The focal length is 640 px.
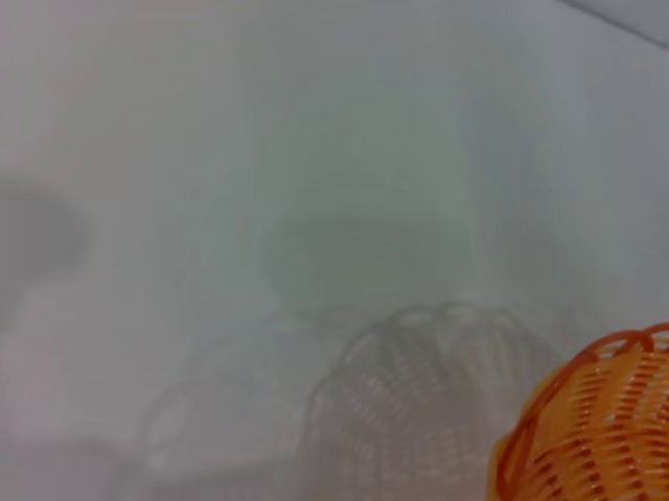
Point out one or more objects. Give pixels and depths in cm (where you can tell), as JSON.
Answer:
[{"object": "table", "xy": [314, 157], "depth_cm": 28.1}, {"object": "yellow basket", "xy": [596, 428]}]

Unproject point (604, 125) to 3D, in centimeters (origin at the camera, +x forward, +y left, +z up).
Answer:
(44.0, -19.0, 8.8)

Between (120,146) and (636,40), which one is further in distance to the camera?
(636,40)

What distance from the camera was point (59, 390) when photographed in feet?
0.64

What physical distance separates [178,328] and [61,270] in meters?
0.04

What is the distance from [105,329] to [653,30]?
1.674ft

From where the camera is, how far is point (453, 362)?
295mm

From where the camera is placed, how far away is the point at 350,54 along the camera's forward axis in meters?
0.31

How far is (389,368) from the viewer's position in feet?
0.89

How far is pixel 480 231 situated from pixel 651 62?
0.29 metres

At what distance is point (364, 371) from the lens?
0.26 m

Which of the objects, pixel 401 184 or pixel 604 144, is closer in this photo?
pixel 401 184

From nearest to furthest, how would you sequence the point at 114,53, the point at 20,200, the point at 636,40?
the point at 20,200 → the point at 114,53 → the point at 636,40

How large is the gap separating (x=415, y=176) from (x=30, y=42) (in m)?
0.18

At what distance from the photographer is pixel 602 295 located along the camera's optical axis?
1.252 ft

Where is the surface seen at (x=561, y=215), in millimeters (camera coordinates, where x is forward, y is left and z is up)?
(381, -139, 22)

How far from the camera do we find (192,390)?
21.9 centimetres

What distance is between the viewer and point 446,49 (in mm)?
360
